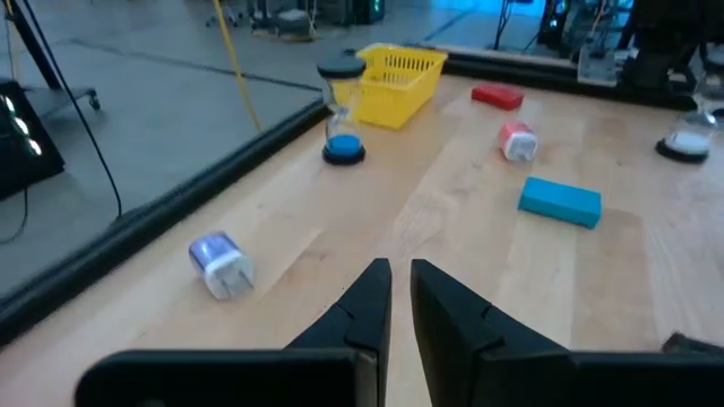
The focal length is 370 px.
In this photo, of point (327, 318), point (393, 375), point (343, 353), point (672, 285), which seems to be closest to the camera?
point (343, 353)

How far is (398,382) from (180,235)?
20.6 centimetres

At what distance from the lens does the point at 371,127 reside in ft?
1.472

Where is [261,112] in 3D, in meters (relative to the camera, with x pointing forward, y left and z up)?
(2.460, 0.693, 0.638)

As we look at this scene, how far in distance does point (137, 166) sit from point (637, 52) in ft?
6.984

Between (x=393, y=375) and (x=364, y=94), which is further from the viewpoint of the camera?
(x=364, y=94)

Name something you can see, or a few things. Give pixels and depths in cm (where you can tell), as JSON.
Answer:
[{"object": "blue block", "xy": [558, 201], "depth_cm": 30.4}, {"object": "purple roll", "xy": [221, 262], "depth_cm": 23.2}, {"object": "yellow tray", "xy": [398, 78]}]

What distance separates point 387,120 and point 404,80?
130 millimetres

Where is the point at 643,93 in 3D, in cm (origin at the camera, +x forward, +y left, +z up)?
(49.2, -37.7, 15.5)

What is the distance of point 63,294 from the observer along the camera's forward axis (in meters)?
0.239

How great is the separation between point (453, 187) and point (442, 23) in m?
4.359

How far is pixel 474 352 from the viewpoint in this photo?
60 millimetres

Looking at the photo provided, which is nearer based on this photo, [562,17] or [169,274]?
[169,274]

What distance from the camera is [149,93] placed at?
108.20 inches

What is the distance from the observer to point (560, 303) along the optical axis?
0.242 metres

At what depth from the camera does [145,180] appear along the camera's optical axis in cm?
181.7

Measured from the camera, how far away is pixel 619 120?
46.1cm

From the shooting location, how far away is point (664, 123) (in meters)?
0.454
